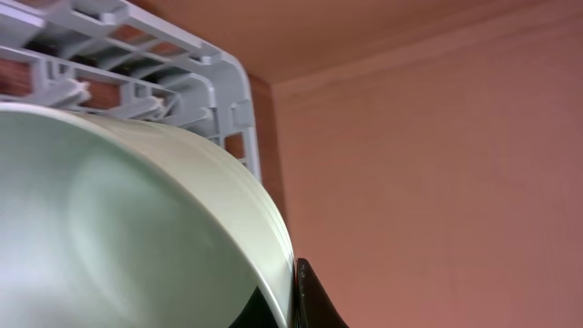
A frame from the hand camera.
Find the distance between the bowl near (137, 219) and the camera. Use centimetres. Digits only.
12.7
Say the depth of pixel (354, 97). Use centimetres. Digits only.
47.4
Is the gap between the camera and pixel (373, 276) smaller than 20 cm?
No
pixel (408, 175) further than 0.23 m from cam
Yes
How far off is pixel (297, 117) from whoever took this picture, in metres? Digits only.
0.512
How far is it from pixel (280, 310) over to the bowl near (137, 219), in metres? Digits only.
0.092
